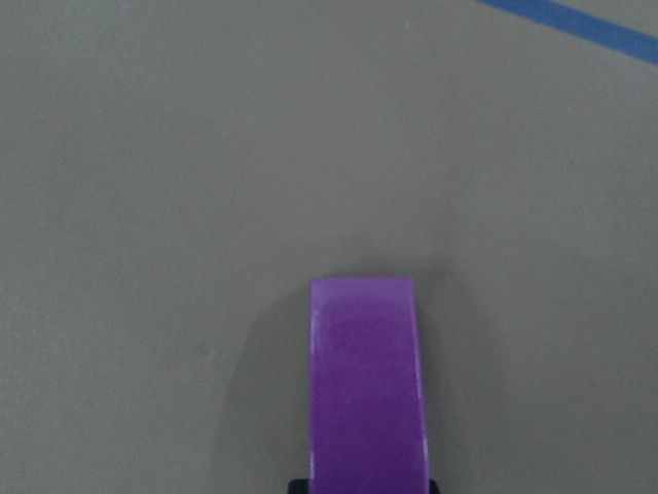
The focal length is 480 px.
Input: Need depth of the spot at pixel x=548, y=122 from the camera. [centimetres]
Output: About 17.0cm.
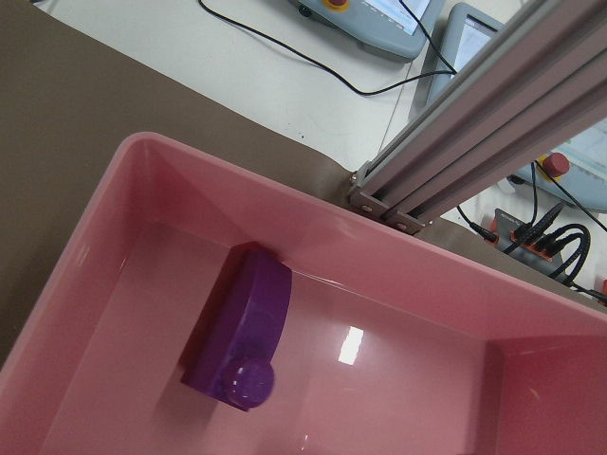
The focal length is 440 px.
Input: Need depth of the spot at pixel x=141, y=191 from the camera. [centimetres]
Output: About 26.5cm.
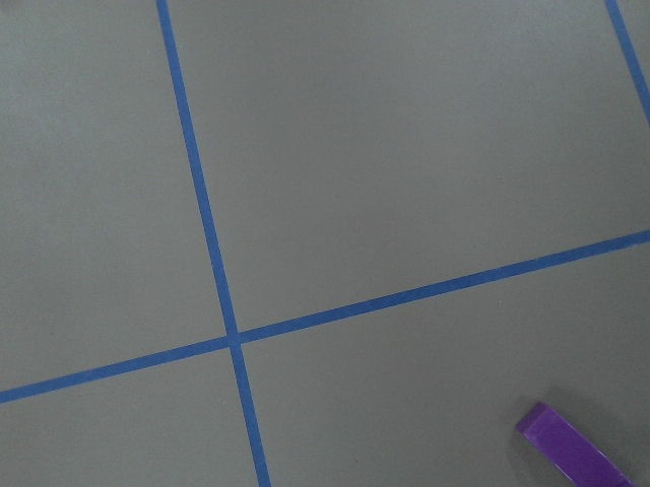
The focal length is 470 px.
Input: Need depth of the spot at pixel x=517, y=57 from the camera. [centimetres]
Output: About 42.0cm.
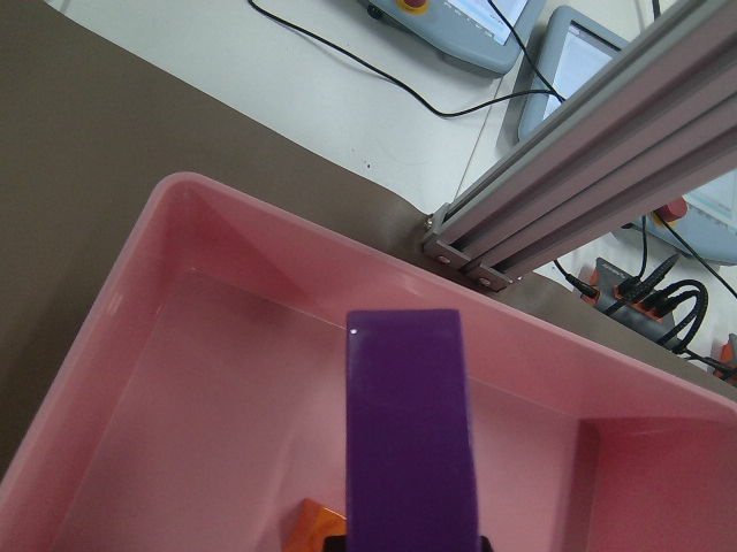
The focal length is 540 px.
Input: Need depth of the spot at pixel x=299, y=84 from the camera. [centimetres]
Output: About 50.6cm.
